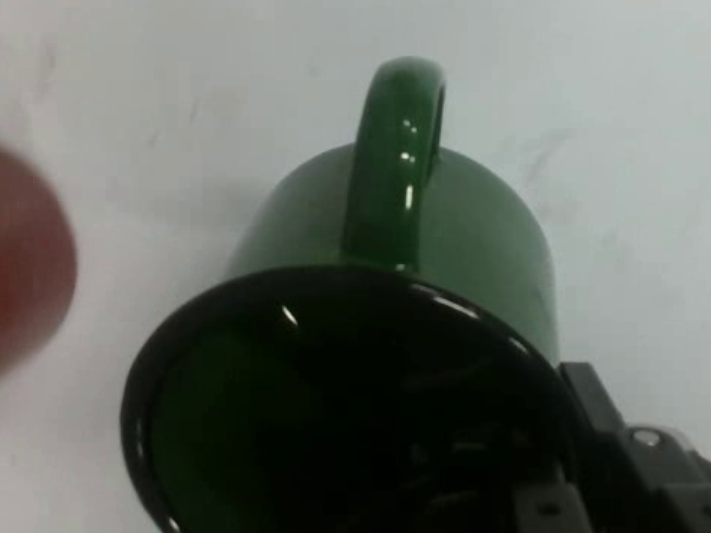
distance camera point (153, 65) ~12.0 inches
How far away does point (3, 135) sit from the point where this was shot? ~12.2 inches
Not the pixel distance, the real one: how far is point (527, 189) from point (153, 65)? ~5.1 inches
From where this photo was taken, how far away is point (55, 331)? ~12.7 inches
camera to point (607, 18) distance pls ~11.6 inches
